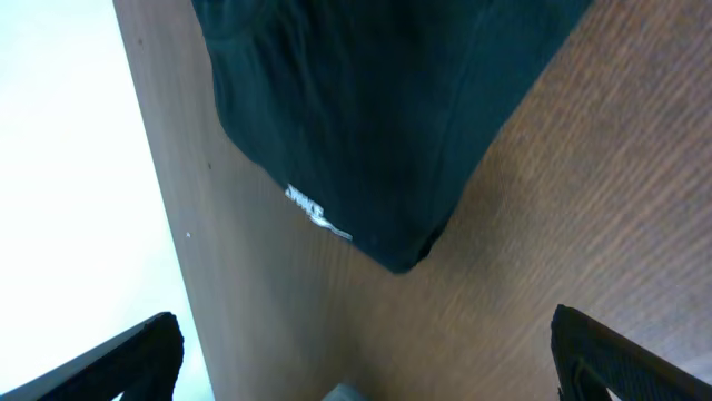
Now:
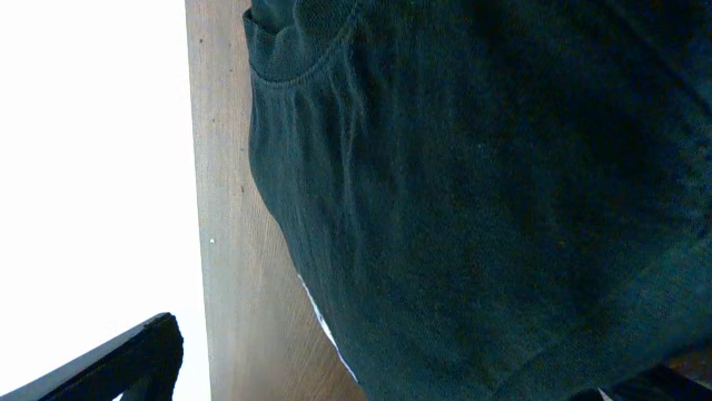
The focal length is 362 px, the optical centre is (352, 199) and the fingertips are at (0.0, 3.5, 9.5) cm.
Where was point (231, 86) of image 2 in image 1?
[181, 76]
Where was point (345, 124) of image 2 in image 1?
[295, 40]
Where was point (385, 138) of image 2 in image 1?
[325, 35]
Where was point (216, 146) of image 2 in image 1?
[174, 137]
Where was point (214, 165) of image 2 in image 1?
[176, 157]
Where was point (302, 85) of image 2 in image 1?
[256, 27]
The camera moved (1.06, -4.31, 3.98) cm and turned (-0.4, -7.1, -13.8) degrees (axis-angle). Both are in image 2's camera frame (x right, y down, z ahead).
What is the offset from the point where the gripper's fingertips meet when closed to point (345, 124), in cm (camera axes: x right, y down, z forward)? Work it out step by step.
In image 1: (295, 40)
Lens distortion: small
Corrected for the turn = (295, 40) rotated by (0.4, 7.1, 13.8) degrees = (379, 34)
Parallax in y = 34 − 124 = -90 px
Pixels from centre = 34 − 199 = -165 px
Depth = (focal length × move down − pixels from centre × move ahead) ÷ parallax = (362 × (-4.31) − (-165) × 3.98) ÷ (-90) = (-1560.22 − (-656.7)) ÷ (-90) = -903.52 ÷ (-90) = 10.0 cm
Right of the camera = (x − centre x) × depth ÷ focal length = (345 − 352) × 10.0 ÷ 362 = -0.2 cm
Down from the camera = (y − centre y) × depth ÷ focal length = (124 − 199) × 10.0 ÷ 362 = -2.1 cm
Offset = (right, down, depth) − fingertips = (-0.2, -2.1, 10.0) − (0.0, 3.5, 9.5) = (-0.2, -5.6, 0.5) cm
If I closed now, would that point be between the fingertips? no
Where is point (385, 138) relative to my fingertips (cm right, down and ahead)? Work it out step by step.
In image 1: (325, 35)
Lens distortion: small
Corrected for the turn = (325, 35) rotated by (0.4, 7.1, 13.8) degrees = (410, 35)
Parallax in y = 35 − 138 = -103 px
Pixels from centre = 35 − 199 = -164 px
Depth = (focal length × move down − pixels from centre × move ahead) ÷ parallax = (362 × (-4.31) − (-164) × 3.98) ÷ (-103) = (-1560.22 − (-652.72)) ÷ (-103) = -907.5 ÷ (-103) = 8.8 cm
Right of the camera = (x − centre x) × depth ÷ focal length = (385 − 352) × 8.8 ÷ 362 = 0.8 cm
Down from the camera = (y − centre y) × depth ÷ focal length = (138 − 199) × 8.8 ÷ 362 = -1.5 cm
Offset = (right, down, depth) − fingertips = (0.8, -1.5, 8.8) − (0.0, 3.5, 9.5) = (0.8, -5.0, -0.7) cm
If I closed now, would that point be between the fingertips? no
